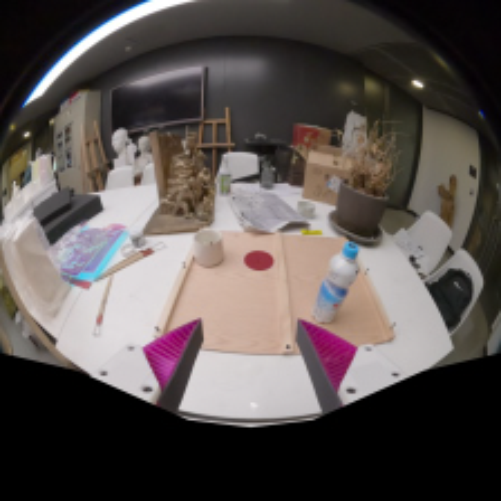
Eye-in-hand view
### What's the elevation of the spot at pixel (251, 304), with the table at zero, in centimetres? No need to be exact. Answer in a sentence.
Its height is 0 cm.

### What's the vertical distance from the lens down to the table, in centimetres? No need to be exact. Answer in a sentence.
It's 38 cm up.

